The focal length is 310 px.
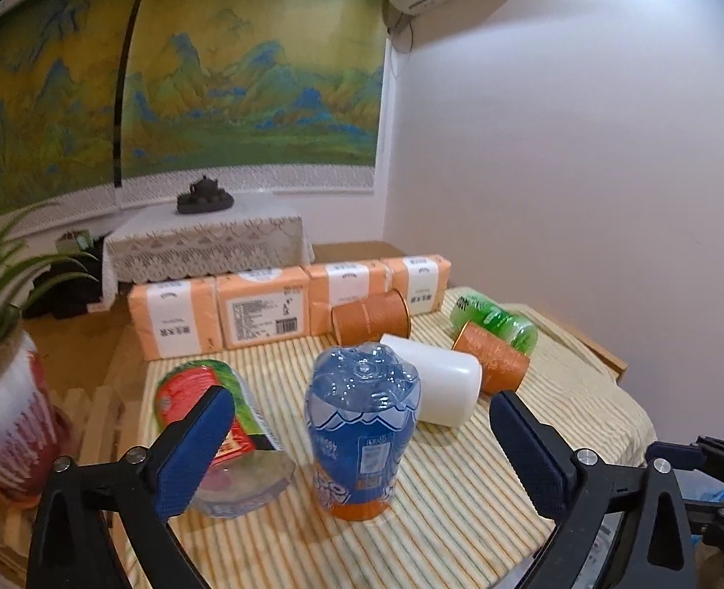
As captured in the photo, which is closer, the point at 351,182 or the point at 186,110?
the point at 186,110

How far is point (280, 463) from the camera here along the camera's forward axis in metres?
0.182

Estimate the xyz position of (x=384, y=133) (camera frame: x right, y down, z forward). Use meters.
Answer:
(0.139, -0.996, 1.742)

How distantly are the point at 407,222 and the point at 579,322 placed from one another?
113.5 cm

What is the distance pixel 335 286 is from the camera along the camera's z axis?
1.312ft

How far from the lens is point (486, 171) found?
3.828 feet

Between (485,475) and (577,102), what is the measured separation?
111.2cm

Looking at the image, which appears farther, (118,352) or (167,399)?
(118,352)

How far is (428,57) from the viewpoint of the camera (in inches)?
51.38

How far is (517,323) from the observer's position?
0.352 meters

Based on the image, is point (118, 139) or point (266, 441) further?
point (118, 139)

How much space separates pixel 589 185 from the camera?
0.759 meters

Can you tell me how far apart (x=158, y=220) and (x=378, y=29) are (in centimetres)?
165.3

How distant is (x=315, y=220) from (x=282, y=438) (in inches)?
66.24

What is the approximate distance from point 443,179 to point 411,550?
150.7 centimetres

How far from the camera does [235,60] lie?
1.199m

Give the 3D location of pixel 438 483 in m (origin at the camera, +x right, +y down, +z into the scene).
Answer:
(0.064, 0.159, 0.222)

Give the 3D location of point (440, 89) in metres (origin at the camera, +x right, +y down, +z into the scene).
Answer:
(0.397, -1.034, 1.296)

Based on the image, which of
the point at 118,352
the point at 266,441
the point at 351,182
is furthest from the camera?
the point at 351,182

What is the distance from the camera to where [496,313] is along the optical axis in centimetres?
38.5

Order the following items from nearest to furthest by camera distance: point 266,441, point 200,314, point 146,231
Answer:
1. point 266,441
2. point 200,314
3. point 146,231

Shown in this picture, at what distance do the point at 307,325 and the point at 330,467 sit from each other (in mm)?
254

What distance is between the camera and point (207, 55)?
1.117 m
